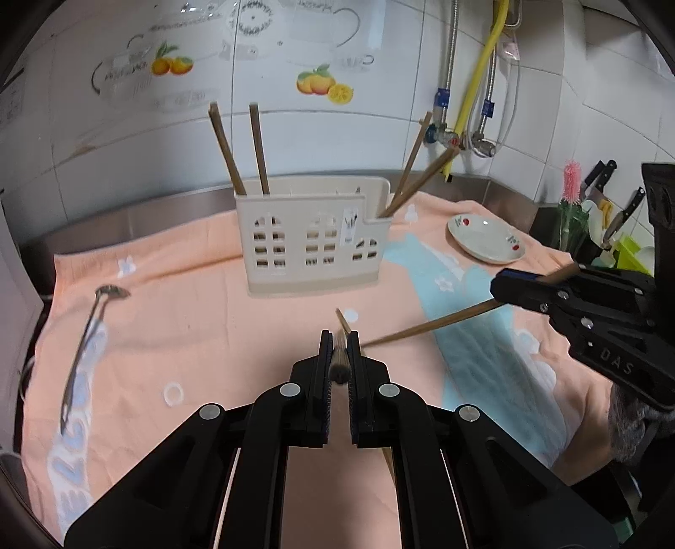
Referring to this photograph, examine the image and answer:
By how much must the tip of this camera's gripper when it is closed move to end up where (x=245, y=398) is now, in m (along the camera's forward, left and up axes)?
(0.093, 0.093, -0.089)

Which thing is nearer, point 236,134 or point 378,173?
point 236,134

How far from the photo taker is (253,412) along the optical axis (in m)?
0.07

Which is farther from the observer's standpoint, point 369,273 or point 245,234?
point 369,273

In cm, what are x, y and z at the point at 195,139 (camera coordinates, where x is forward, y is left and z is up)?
(30.8, 21.6, 19.8)

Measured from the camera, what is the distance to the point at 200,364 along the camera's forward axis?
243 mm

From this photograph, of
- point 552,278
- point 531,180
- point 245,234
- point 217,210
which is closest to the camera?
point 552,278

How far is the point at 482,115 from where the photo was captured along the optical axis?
44.4 cm

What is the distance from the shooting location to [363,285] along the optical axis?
378 mm

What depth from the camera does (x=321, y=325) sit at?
0.31 meters

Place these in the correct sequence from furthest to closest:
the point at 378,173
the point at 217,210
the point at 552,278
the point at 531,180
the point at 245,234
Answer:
1. the point at 531,180
2. the point at 378,173
3. the point at 217,210
4. the point at 245,234
5. the point at 552,278

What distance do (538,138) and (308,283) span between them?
644 millimetres

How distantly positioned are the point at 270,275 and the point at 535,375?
38.3cm

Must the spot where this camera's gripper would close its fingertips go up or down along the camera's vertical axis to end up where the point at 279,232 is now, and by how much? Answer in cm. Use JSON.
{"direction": "up", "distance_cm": 8.0}

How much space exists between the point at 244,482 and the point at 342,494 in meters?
0.18

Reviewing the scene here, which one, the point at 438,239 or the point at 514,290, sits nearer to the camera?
the point at 514,290

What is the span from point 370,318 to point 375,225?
0.387 feet

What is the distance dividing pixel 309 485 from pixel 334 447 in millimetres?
44

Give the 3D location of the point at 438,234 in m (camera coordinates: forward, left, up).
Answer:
(0.523, -0.208, 0.082)

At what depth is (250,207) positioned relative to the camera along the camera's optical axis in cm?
26.1

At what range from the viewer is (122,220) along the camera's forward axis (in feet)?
0.96

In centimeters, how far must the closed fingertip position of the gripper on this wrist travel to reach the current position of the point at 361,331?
18.5

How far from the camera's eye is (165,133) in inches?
10.94

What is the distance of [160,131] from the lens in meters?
0.27

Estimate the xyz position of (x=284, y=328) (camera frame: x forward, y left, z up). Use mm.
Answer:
(302, 66, -67)

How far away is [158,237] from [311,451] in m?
0.37

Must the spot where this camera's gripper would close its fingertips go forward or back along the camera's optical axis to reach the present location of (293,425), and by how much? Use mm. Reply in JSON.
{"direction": "back", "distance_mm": 63}
